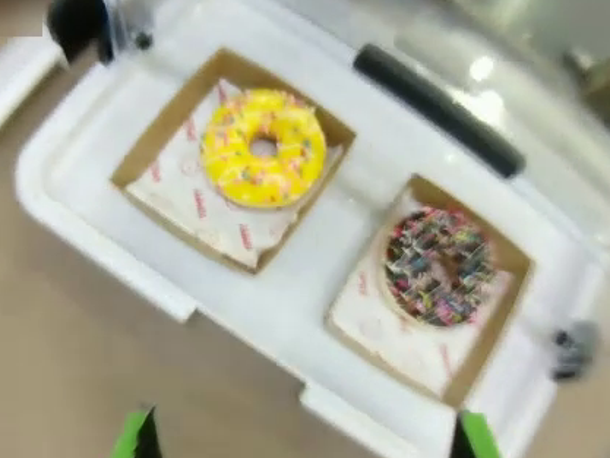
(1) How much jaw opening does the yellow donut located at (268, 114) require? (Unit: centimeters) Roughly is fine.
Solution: 9 centimeters.
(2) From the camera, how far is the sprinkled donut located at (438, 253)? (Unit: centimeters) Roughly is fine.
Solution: 39 centimeters.
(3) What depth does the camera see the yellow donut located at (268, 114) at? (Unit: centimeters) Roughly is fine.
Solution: 38 centimeters.
